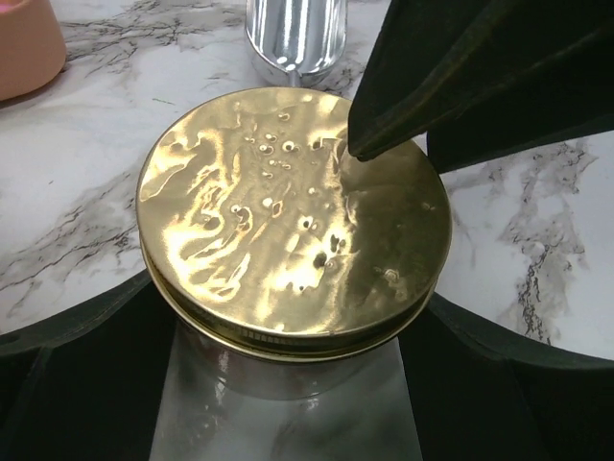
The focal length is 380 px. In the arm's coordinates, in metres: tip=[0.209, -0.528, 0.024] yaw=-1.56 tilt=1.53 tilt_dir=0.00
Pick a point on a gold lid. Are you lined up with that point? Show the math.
Gold lid: at (299, 250)
Going straight down, the gripper lands at: (293, 282)
Error right in the picture: about -0.004 m
Error up in the picture: about -0.024 m (measured in the arm's xy plane; from this camera angle, the point appears above the landing spot)
Picture right, in the arm's axes = (cos(yaw), sin(yaw)) = (cos(-1.56), sin(-1.56)) = (0.011, -1.000)
Picture up, in the arm's axes = (-sin(yaw), cos(yaw)) = (1.000, 0.011)
Move = error right * picture right + error up * picture up = -0.004 * (0.011, -1.000) + (-0.024) * (1.000, 0.011) = (-0.024, 0.004) m
Goal = tip + move = (0.209, -0.528) + (-0.024, 0.004) = (0.185, -0.524) m
Distance to move = sqrt((-0.024)^2 + 0.004^2) = 0.024 m
Lined up (within 0.02 m)? 0.024 >= 0.02, so no
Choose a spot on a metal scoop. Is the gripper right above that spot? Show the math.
Metal scoop: at (295, 36)
Going straight down, the gripper lands at: (293, 282)
Error right in the picture: about -0.004 m
Error up in the picture: about 0.153 m
Picture right, in the arm's axes = (cos(yaw), sin(yaw)) = (cos(-1.56), sin(-1.56)) = (0.011, -1.000)
Picture up, in the arm's axes = (-sin(yaw), cos(yaw)) = (1.000, 0.011)
Move = error right * picture right + error up * picture up = -0.004 * (0.011, -1.000) + 0.153 * (1.000, 0.011) = (0.153, 0.006) m
Goal = tip + move = (0.209, -0.528) + (0.153, 0.006) = (0.362, -0.522) m
Distance to move = sqrt(0.153^2 + 0.006^2) = 0.153 m
Lined up (within 0.02 m)? 0.153 >= 0.02, so no
